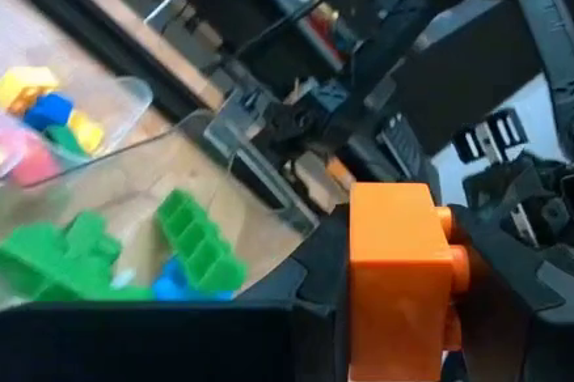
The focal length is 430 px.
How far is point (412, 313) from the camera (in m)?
0.08
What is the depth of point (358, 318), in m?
0.08
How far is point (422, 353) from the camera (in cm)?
8.4
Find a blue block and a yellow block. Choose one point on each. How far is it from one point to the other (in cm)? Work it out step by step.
Blue block: pixel (50, 111), depth ≈ 34.0 cm
Yellow block: pixel (26, 83), depth ≈ 33.7 cm
Gap in the image plane ≈ 2.9 cm
Depth gap = 34.0 - 33.7 = 0.3 cm
Total distance = sqrt(gap in the image plane^2 + depth gap^2) = sqrt(2.9^2 + 0.3^2) = 2.9 cm
